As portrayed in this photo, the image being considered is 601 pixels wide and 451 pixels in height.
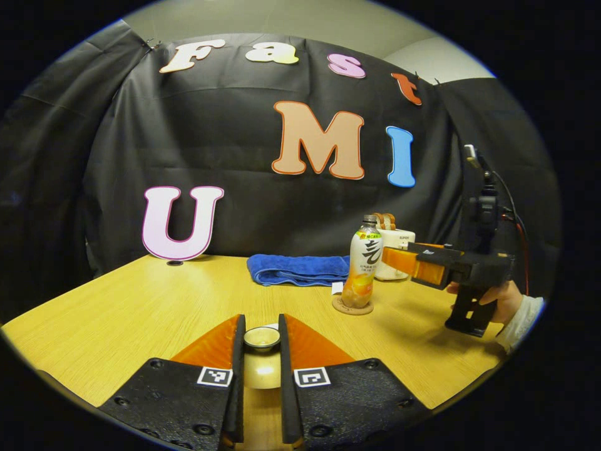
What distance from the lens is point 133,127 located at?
504 mm

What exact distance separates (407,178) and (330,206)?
39.4 cm

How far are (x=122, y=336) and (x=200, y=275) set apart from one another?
32.5 cm

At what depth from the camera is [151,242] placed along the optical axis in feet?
1.853

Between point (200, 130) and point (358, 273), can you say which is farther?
point (200, 130)

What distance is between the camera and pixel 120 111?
1.393ft

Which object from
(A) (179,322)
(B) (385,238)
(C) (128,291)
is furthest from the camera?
(B) (385,238)

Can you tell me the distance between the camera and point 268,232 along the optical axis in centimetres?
72.1

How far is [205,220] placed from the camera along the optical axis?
65.8cm

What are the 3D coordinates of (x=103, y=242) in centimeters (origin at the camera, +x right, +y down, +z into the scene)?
(-73.0, 6.9, 47.8)

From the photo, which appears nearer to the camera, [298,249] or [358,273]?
[358,273]

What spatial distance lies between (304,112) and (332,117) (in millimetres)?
115

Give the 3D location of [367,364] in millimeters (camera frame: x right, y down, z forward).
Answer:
(37, 73, 70)

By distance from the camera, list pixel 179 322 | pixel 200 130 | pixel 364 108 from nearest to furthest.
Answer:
1. pixel 179 322
2. pixel 200 130
3. pixel 364 108

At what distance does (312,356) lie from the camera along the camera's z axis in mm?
89

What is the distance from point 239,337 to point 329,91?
950mm

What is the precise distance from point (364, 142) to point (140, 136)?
3.001 ft

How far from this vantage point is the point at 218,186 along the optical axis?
67.4 centimetres

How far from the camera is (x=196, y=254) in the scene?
1.994 ft

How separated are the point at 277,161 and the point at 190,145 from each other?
0.348 meters

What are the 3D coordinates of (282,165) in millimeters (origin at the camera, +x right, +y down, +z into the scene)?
(-59, -238, 673)

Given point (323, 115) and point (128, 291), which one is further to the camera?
point (323, 115)

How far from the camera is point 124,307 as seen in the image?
22.8 centimetres
